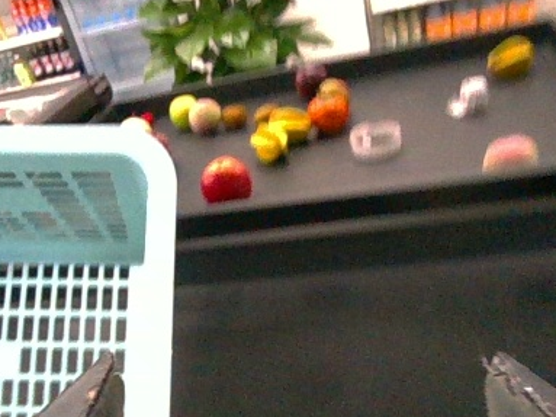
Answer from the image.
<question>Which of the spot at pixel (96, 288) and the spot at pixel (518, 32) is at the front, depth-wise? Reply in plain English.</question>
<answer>The spot at pixel (96, 288), I think.</answer>
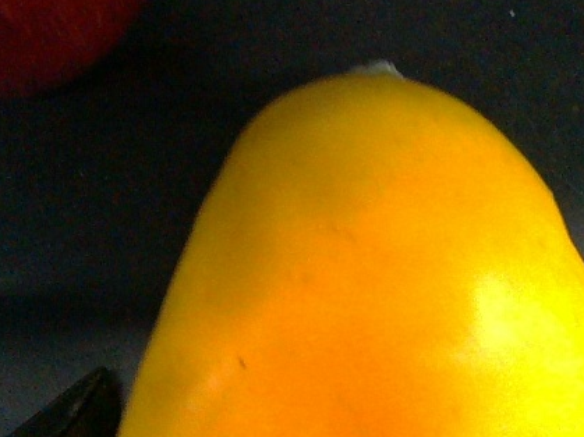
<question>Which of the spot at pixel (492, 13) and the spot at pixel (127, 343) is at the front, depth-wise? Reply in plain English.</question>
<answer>The spot at pixel (127, 343), I think.</answer>
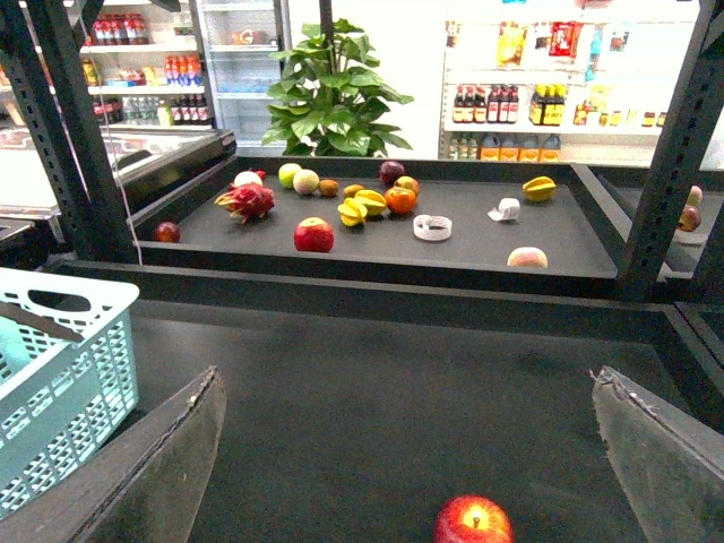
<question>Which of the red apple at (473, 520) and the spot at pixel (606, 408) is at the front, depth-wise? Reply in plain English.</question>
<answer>The spot at pixel (606, 408), I think.</answer>
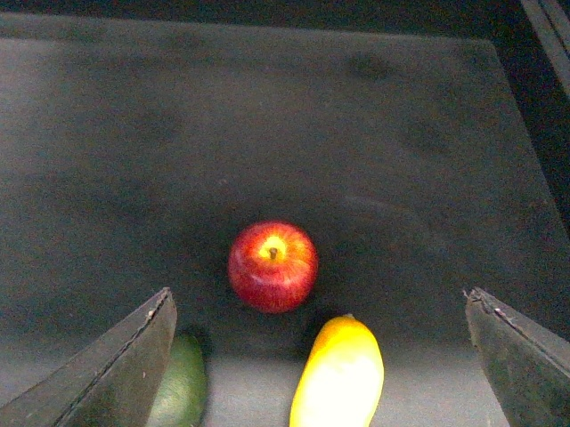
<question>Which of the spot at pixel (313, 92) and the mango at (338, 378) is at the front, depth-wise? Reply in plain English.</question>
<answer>The mango at (338, 378), I think.</answer>
